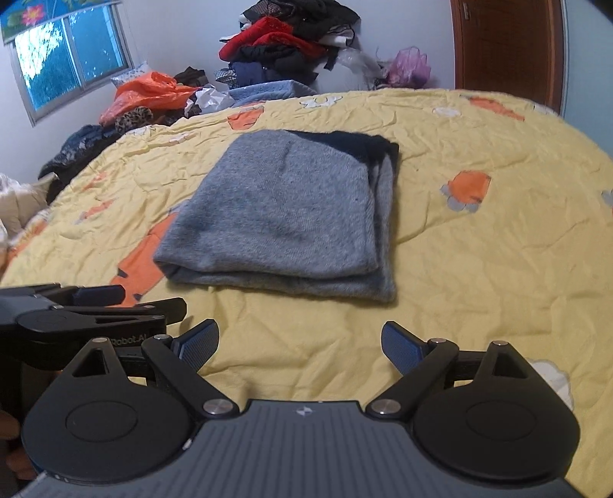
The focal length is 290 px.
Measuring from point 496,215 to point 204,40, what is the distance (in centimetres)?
292.3

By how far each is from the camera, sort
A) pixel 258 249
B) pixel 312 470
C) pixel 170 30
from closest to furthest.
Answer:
pixel 312 470 → pixel 258 249 → pixel 170 30

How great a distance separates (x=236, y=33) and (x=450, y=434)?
2.81 metres

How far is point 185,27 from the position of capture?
1.93 metres

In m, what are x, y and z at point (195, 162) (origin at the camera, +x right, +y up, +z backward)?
(-0.189, 0.166, -0.462)

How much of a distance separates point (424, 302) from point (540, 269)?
0.382ft

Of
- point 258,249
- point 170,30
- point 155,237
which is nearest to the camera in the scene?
point 258,249

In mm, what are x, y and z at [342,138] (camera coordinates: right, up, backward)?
(46, 134, -303)

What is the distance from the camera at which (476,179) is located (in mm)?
279

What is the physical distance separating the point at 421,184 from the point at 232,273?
22.1 cm

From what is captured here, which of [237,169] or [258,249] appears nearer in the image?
[258,249]

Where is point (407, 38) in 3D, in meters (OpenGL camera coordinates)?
(0.820, 1.713, -1.634)

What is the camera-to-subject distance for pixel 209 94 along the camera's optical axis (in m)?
0.86

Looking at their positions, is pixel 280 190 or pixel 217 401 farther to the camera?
pixel 280 190

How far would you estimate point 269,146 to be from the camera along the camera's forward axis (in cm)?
30.8

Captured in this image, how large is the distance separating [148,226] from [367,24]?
92.05 inches

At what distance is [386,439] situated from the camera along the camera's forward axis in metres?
0.04

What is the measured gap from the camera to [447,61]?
64.71 inches

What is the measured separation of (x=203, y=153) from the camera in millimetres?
492

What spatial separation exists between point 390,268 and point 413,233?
0.06 meters

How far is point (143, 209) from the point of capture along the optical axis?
0.37 metres

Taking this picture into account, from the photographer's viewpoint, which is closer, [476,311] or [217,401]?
[217,401]

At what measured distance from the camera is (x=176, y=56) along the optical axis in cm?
217.7
